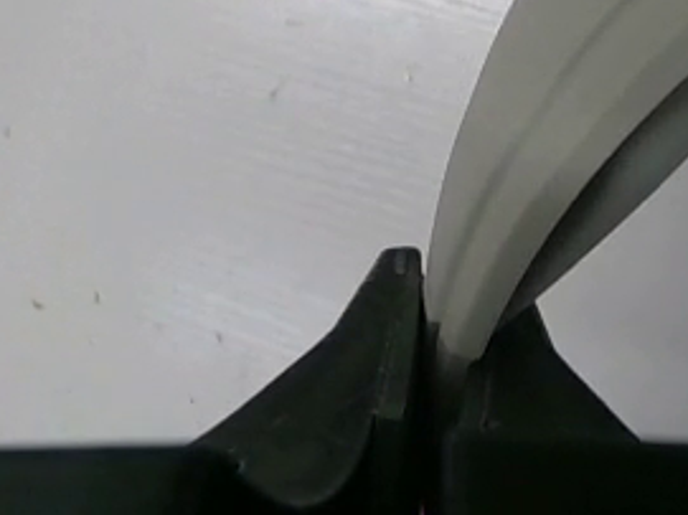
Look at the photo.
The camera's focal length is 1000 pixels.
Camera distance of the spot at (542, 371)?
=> 9.9cm
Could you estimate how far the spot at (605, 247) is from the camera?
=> 34.4cm
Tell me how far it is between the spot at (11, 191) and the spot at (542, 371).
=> 34.4cm
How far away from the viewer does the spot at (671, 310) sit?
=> 34.3cm
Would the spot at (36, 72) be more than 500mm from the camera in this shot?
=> no
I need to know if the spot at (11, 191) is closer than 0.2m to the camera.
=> no
